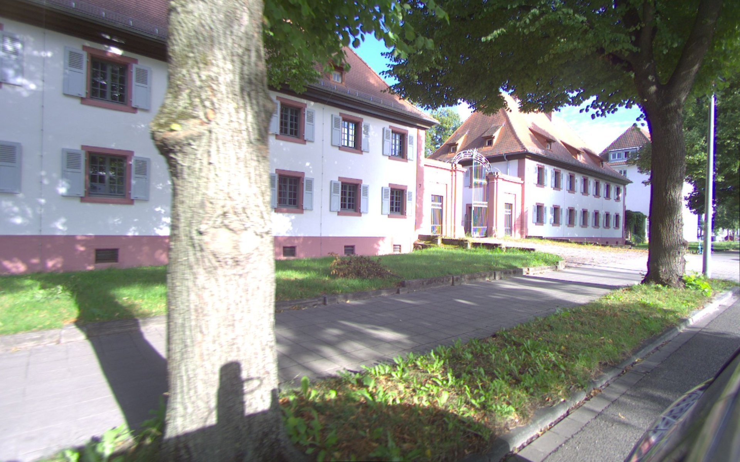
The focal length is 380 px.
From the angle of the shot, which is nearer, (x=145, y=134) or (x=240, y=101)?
(x=240, y=101)

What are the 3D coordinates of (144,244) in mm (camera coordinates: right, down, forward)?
(-7314, 558, 12672)

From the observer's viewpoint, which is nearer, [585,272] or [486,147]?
[585,272]

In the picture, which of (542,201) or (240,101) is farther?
(542,201)

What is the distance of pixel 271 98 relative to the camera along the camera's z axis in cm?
215

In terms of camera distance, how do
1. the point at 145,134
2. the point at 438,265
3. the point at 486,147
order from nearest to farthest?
the point at 438,265, the point at 145,134, the point at 486,147

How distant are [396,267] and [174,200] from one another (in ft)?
27.3

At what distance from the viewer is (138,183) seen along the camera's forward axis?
12.6 meters

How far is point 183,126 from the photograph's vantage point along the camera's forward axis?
1884mm

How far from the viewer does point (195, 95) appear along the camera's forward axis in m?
1.94

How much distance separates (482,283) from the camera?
8.94 metres

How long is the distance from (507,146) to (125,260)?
26.7 m

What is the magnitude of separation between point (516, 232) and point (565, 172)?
9.26m

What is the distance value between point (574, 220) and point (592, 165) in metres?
5.98

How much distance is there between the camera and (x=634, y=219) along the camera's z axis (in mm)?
44632

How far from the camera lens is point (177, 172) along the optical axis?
525 inches

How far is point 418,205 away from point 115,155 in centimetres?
1420

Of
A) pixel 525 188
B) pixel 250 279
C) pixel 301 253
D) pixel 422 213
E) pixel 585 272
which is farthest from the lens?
pixel 525 188

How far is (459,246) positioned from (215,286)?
45.1 feet

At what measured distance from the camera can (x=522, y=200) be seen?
29084 mm

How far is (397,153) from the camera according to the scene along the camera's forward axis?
22.4 metres

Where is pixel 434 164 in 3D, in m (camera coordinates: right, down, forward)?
(4.07, -3.49, 22.46)

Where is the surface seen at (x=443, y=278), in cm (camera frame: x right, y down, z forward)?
(177, 112, 868)
